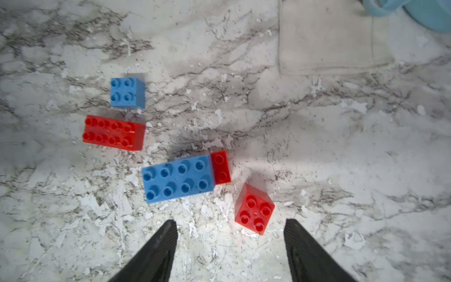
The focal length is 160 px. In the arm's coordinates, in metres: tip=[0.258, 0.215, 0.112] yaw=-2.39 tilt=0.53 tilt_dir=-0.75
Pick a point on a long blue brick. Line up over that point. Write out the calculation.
Long blue brick: pixel (178, 178)
Spot straight below the gripper: (230, 188)
Error right in the image ≈ -0.047 m
Error up in the image ≈ 0.021 m
Image right, in the arm's axes = (cos(yaw), sin(yaw)) = (cos(-2.39), sin(-2.39)) = (-0.731, -0.683)
Image up, in the arm's axes = (-sin(yaw), cos(yaw)) = (0.683, -0.731)
Move = error right × image right + error up × image up = -0.047 × (-0.731, -0.683) + 0.021 × (0.683, -0.731) = (0.049, 0.017) m
Target = tip + move = (0.258, 0.215) + (0.049, 0.017) = (0.307, 0.232) m
Distance to move = √(0.049² + 0.017²) = 0.052 m
Lined up before the move (within 0.02 m)? 0.052 ≥ 0.02, so no
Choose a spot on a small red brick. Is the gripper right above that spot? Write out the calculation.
Small red brick: pixel (253, 208)
Spot straight below the gripper: (230, 188)
Error right in the image ≈ 0.024 m
Error up in the image ≈ -0.008 m
Image right, in the arm's axes = (cos(yaw), sin(yaw)) = (cos(-2.39), sin(-2.39)) = (-0.731, -0.683)
Image up, in the arm's axes = (-sin(yaw), cos(yaw)) = (0.683, -0.731)
Move = error right × image right + error up × image up = 0.024 × (-0.731, -0.683) + (-0.008) × (0.683, -0.731) = (-0.023, -0.011) m
Target = tip + move = (0.258, 0.215) + (-0.023, -0.011) = (0.235, 0.204) m
Distance to move = √((-0.023)² + (-0.011)²) = 0.025 m
Lined up (within 0.02 m)? 0.025 ≥ 0.02, so no
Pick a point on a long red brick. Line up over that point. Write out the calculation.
Long red brick: pixel (112, 133)
Spot straight below the gripper: (230, 188)
Error right in the image ≈ -0.143 m
Error up in the image ≈ 0.062 m
Image right, in the arm's axes = (cos(yaw), sin(yaw)) = (cos(-2.39), sin(-2.39)) = (-0.731, -0.683)
Image up, in the arm's axes = (-sin(yaw), cos(yaw)) = (0.683, -0.731)
Move = error right × image right + error up × image up = -0.143 × (-0.731, -0.683) + 0.062 × (0.683, -0.731) = (0.147, 0.052) m
Target = tip + move = (0.258, 0.215) + (0.147, 0.052) = (0.405, 0.267) m
Distance to move = √(0.147² + 0.052²) = 0.156 m
Lined up before the move (within 0.02 m)? 0.156 ≥ 0.02, so no
